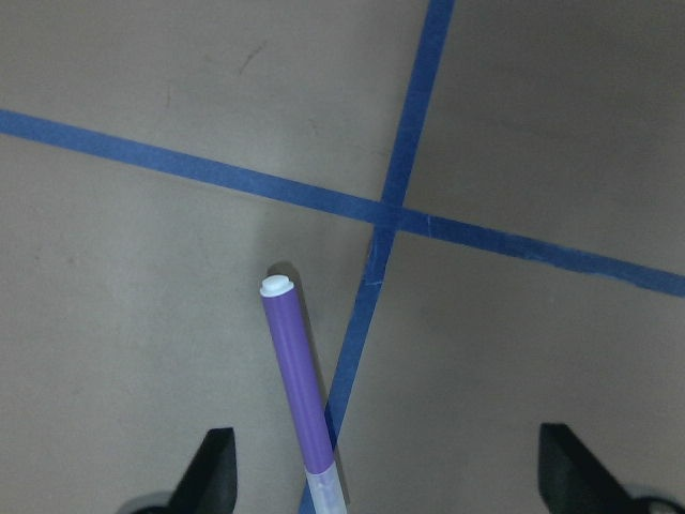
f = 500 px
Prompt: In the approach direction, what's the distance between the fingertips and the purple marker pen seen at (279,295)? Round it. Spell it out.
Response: six centimetres

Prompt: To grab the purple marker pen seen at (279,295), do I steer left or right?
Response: left

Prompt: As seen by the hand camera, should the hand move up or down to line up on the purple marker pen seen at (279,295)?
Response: up

